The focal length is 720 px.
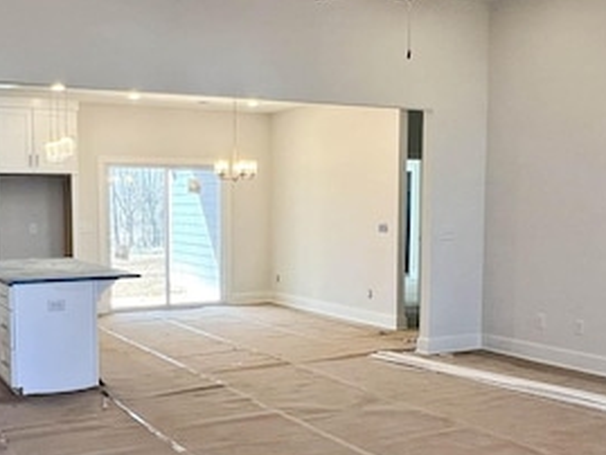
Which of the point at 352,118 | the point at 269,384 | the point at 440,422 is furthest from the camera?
the point at 352,118

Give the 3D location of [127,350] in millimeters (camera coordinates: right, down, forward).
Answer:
(-1679, 1168, 6620)

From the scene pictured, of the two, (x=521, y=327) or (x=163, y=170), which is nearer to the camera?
(x=521, y=327)

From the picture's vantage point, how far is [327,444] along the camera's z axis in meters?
4.05

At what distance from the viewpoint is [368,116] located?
851cm

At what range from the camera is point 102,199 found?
29.4 ft

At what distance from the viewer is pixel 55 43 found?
4.79 meters

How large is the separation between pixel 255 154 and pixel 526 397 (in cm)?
585

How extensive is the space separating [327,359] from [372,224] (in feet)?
7.99

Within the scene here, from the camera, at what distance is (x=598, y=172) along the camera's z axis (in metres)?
6.02

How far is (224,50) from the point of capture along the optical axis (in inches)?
216

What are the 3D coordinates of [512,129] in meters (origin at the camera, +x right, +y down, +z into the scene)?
(1.79, -0.84, 6.68)

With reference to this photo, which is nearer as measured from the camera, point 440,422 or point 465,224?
point 440,422

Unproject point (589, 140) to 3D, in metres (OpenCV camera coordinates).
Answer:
(2.20, -0.67, 6.08)

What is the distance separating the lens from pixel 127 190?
30.3 ft

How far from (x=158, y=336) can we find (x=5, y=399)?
265 centimetres

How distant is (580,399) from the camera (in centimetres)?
513

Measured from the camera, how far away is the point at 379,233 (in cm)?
834

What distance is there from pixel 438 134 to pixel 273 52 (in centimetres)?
176

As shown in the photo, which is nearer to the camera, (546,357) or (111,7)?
(111,7)

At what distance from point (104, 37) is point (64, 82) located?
0.43m

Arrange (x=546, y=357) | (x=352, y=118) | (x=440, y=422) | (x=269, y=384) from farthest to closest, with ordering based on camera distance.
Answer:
(x=352, y=118) → (x=546, y=357) → (x=269, y=384) → (x=440, y=422)

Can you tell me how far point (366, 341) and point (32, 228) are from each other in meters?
4.28
